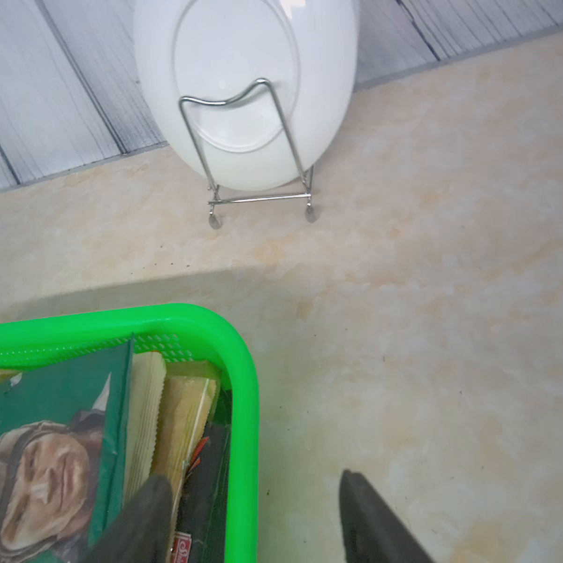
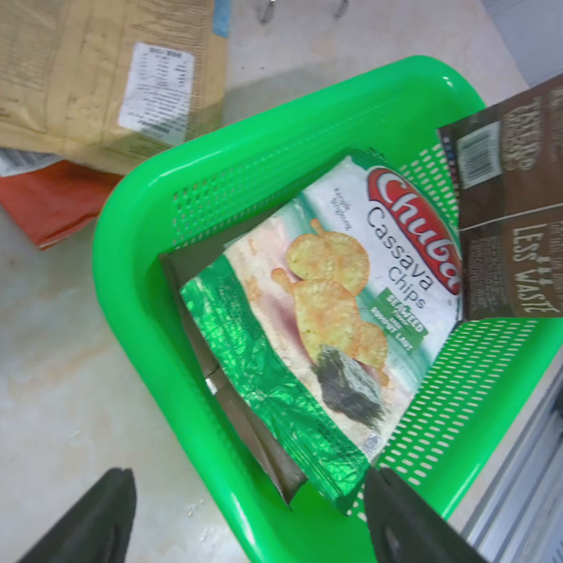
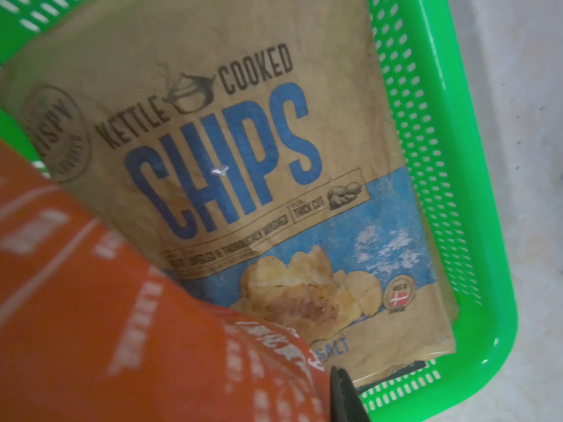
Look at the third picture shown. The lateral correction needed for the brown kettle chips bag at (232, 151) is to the left.
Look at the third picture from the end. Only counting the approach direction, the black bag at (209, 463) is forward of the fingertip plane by 74 mm.
